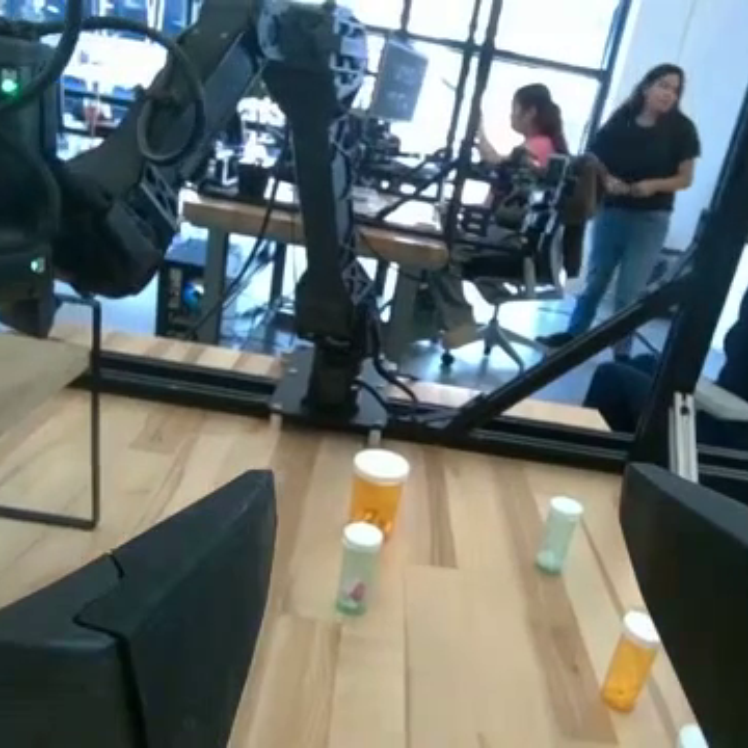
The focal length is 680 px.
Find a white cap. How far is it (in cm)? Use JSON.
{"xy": [377, 464], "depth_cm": 54.4}
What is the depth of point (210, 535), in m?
0.079
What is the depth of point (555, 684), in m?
0.446
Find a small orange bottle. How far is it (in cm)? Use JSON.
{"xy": [640, 645], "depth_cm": 41.9}
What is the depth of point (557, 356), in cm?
72.7
